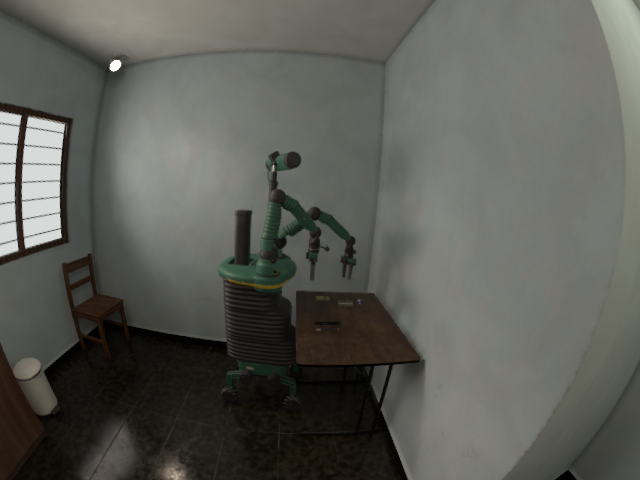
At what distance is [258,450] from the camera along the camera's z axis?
120.3 centimetres

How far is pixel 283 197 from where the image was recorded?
4.425ft

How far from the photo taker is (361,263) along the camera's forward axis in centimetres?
221.5

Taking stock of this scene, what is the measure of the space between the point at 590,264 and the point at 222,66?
253.7 centimetres

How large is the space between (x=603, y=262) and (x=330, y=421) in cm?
176.3

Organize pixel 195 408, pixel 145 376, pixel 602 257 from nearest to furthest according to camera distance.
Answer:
pixel 602 257
pixel 195 408
pixel 145 376

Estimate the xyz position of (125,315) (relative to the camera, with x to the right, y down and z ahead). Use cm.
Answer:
(-199.8, 77.6, 212.2)

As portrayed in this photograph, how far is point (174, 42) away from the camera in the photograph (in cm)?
149.0

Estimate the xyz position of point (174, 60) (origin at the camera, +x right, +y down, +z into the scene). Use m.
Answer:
(-1.303, -1.608, 1.727)

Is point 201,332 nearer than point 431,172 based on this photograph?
No

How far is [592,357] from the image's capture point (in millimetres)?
355

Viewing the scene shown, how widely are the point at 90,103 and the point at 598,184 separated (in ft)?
10.66

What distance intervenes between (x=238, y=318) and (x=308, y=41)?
2.09 meters

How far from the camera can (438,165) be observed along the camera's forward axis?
45.48 inches

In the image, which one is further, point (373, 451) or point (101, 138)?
point (101, 138)

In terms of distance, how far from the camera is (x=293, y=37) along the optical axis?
159.9 cm

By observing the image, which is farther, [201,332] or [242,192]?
[201,332]

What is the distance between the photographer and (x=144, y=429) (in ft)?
3.67

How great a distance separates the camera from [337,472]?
108.9 cm

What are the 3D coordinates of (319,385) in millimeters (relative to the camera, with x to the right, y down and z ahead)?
(-4, 1166, 1897)

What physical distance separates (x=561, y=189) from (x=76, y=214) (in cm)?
309.5

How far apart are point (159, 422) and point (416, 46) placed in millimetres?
2958

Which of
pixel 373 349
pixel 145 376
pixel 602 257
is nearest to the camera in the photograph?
pixel 602 257
